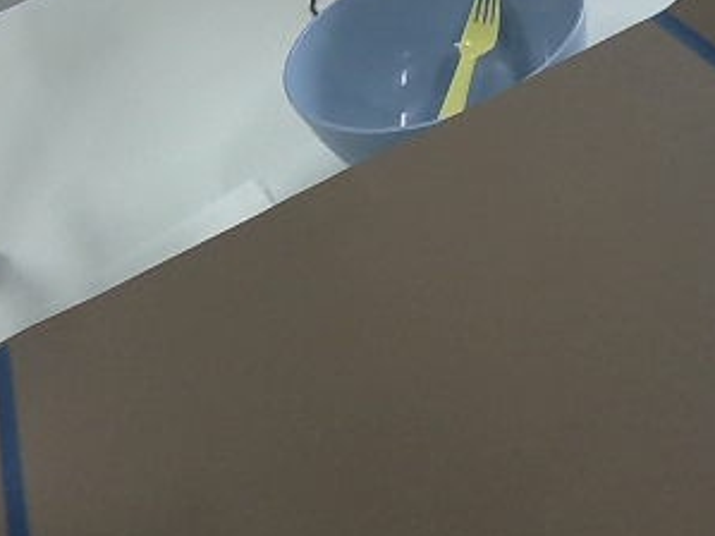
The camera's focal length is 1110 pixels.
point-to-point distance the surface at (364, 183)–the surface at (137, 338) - 5.2 in
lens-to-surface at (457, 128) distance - 21.7 in
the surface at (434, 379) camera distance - 18.5 in
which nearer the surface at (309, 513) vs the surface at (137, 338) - the surface at (309, 513)
